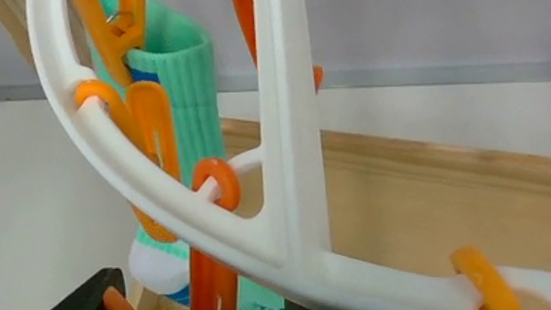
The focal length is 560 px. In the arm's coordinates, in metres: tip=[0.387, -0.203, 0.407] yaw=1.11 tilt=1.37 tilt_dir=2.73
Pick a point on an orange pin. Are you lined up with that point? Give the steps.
Orange pin: pixel (210, 286)
Spot straight below the gripper: (199, 281)
Gap right in the picture ≈ 0.006 m
Gap up in the picture ≈ -0.006 m
Picture right, in the arm's axes = (cos(yaw), sin(yaw)) = (cos(1.11), sin(1.11)) = (0.445, 0.896)
Picture up, in the arm's axes = (-sin(yaw), cos(yaw)) = (-0.896, 0.445)
Move = gap right · picture right + gap up · picture up = 0.006 · (0.445, 0.896) + (-0.006) · (-0.896, 0.445) = (0.008, 0.003) m
New position = tip + move = (0.387, -0.203) + (0.008, 0.003) = (0.395, -0.200) m
Distance to move = √(0.008² + 0.003²) = 0.009 m
Lined up (within 0.02 m)? 0.009 < 0.02, so yes
